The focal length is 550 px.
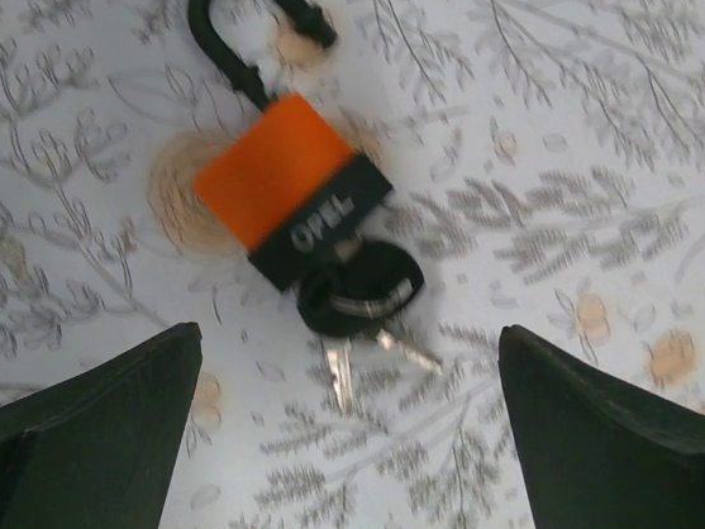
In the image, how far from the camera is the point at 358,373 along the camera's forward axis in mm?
187

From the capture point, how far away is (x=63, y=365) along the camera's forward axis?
0.175 meters

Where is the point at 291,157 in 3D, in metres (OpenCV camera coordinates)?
(-0.017, -0.030, 0.151)

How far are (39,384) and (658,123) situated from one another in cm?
22.4

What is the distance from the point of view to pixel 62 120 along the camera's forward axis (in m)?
0.162

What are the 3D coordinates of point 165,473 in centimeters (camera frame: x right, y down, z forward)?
(-4.3, 4.8, 12.5)

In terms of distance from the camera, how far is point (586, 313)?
0.635 feet

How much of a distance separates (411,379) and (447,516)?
0.057m

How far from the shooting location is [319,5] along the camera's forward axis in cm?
16.5

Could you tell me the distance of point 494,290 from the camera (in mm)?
188

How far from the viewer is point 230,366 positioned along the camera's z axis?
0.181 metres

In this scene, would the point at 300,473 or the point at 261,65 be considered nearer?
the point at 261,65

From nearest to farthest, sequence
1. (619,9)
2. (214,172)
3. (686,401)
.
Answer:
(214,172) < (619,9) < (686,401)

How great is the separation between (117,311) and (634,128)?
18.3cm

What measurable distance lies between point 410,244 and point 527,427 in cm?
7.5

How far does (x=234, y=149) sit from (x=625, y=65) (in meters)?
0.132

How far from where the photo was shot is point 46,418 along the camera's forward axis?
0.273 feet

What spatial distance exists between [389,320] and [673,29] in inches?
5.39

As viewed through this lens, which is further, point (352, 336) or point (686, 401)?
point (686, 401)

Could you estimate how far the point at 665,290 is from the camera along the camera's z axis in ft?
0.642

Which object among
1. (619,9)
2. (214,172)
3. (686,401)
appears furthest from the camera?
(686,401)

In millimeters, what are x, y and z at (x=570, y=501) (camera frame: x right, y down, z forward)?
(41, 44, 100)
